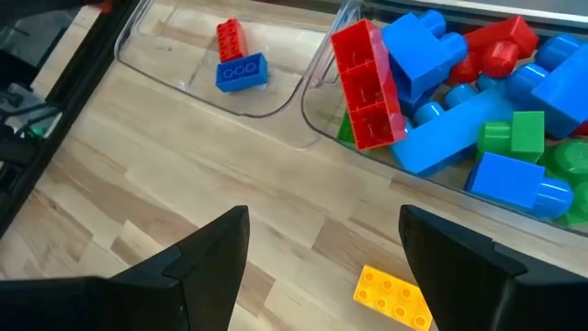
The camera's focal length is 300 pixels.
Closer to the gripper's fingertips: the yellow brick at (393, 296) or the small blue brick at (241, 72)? yellow brick
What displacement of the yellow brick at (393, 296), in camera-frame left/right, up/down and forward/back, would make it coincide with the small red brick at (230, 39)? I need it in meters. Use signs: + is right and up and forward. -0.174, 0.282, 0.142
